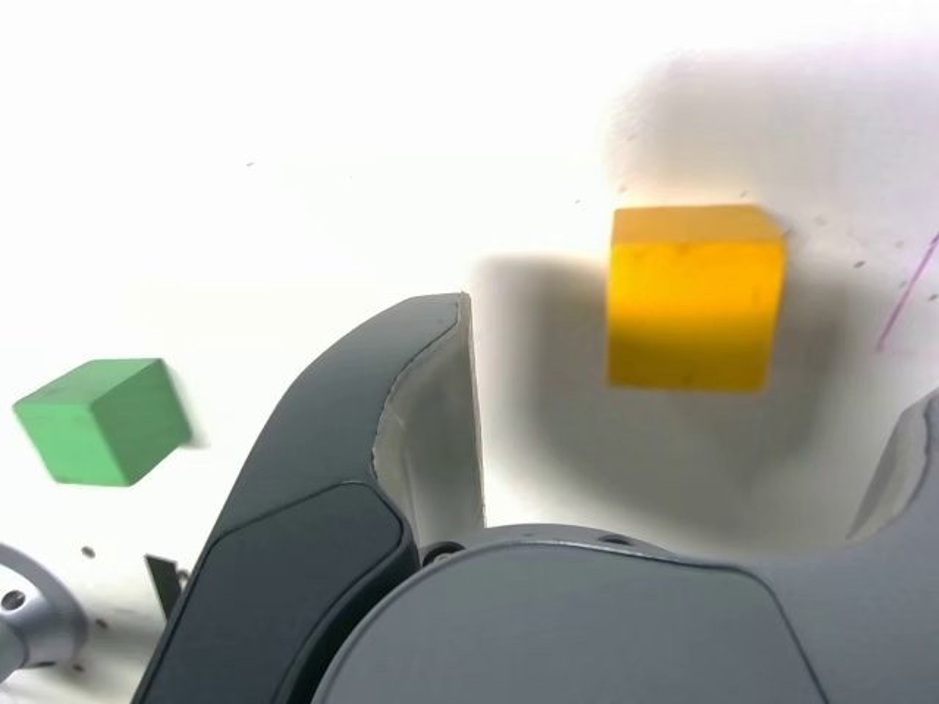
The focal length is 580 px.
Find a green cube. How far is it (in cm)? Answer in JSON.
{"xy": [103, 420], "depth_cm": 21.9}
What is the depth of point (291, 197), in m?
0.199
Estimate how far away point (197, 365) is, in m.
0.244
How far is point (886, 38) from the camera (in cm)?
14.1
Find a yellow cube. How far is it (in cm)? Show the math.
Location: (693, 295)
Edge pixels: (608, 298), (781, 298)
Size in pixels = 781 - 608 = 173 px
Physical size ≈ 4.0 cm
Distance from the camera = focal length × physical size / size in pixels = 580 × 4.0 / 173 = 13.4 cm
